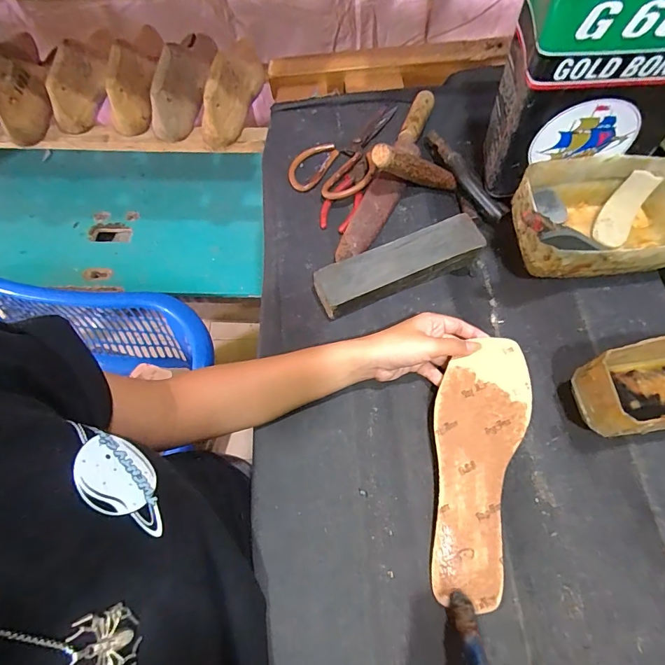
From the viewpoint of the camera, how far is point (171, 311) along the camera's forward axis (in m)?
0.782

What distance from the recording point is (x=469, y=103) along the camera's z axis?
1.893ft

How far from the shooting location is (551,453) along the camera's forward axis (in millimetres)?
430

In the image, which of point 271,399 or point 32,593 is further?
point 271,399

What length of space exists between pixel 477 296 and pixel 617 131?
0.717ft

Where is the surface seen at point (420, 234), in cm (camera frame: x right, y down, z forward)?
(10.1, -11.3, 47.2)

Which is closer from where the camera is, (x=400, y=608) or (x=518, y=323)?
(x=400, y=608)

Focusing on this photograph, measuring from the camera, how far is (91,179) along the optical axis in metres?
0.932

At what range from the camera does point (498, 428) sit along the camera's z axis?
15.08 inches

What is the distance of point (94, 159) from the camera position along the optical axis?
0.943 meters

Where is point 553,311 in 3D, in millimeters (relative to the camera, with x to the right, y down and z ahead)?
(254, -24, 471)

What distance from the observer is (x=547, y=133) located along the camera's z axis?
43.5 cm

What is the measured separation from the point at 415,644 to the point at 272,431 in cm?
21.7

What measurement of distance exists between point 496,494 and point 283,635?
0.714 feet

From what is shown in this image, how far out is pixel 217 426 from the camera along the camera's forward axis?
0.386m

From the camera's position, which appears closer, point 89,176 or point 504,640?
point 504,640

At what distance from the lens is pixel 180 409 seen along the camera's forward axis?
369 millimetres

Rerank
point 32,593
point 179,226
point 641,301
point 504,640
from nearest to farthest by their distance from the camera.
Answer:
point 32,593 → point 504,640 → point 641,301 → point 179,226

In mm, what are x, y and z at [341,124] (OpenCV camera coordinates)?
(13, -298, 588)

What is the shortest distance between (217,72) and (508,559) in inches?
27.81

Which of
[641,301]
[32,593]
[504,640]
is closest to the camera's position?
[32,593]

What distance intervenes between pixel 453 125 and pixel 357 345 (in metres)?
0.402

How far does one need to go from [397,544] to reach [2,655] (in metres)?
0.290
